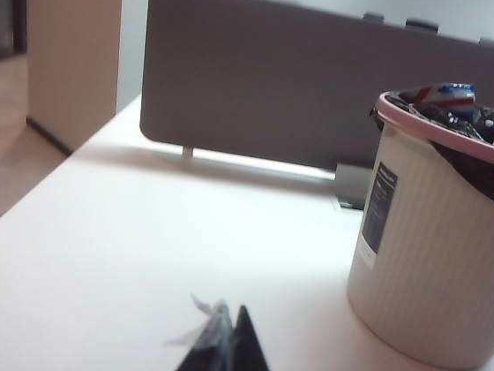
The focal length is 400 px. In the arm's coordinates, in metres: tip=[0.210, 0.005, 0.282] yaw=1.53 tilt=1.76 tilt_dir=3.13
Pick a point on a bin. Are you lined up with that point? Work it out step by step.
Bin: pixel (442, 239)
Spot straight below the gripper: below the picture
Error right in the picture ≈ 0.196 m
Error up in the picture ≈ 0.269 m
Picture right, in the arm's axes = (cos(yaw), sin(yaw)) = (cos(1.53), sin(1.53)) = (0.041, 0.999)
Picture up, in the arm's axes = (-sin(yaw), cos(yaw)) = (-0.999, 0.041)
Move = error right · picture right + error up · picture up = 0.196 · (0.041, 0.999) + 0.269 · (-0.999, 0.041) = (-0.261, 0.207) m
Goal = tip + move = (0.210, 0.005) + (-0.261, 0.207) = (-0.051, 0.212) m
Distance to move = √((-0.261)² + 0.207²) = 0.333 m
Lined up (within 0.02 m)? 0.333 ≥ 0.02, so no
